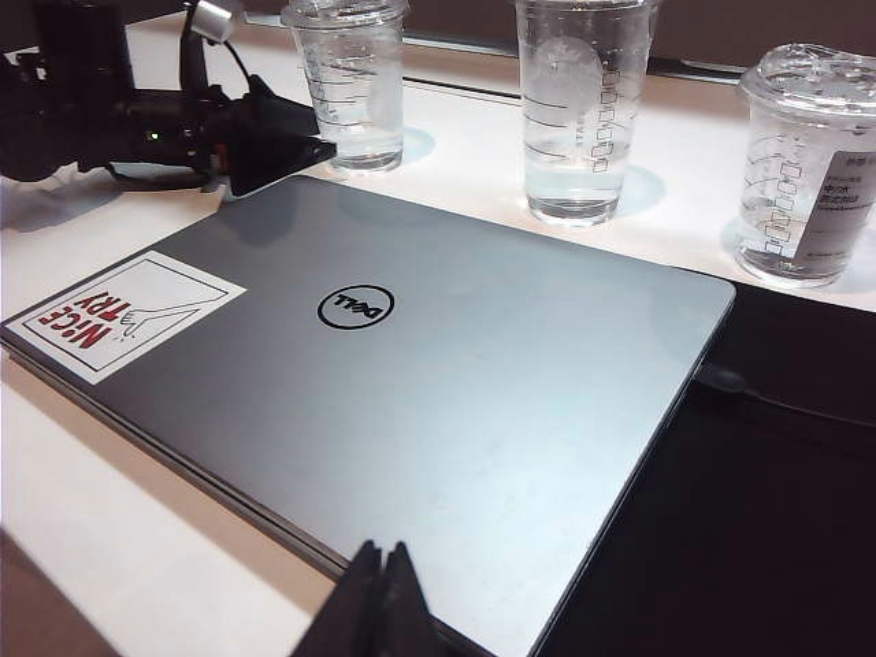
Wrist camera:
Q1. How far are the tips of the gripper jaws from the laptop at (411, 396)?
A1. Around 17.0 cm.

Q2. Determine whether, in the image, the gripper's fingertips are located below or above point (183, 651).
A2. Above.

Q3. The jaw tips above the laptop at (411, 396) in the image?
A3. No.

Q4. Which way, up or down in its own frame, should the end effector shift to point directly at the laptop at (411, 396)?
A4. Down.

